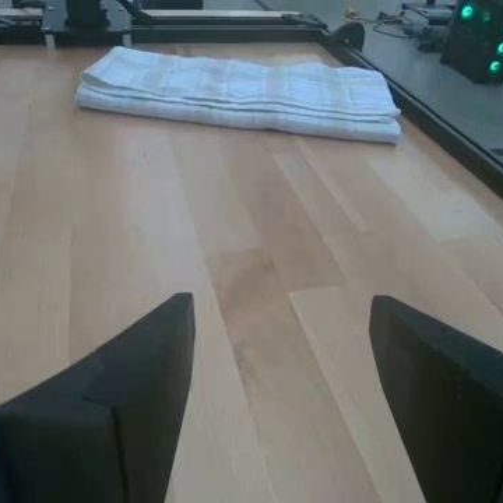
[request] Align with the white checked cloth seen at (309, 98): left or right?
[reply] Right.
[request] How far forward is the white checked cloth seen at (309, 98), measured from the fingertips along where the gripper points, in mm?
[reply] Approx. 440 mm.
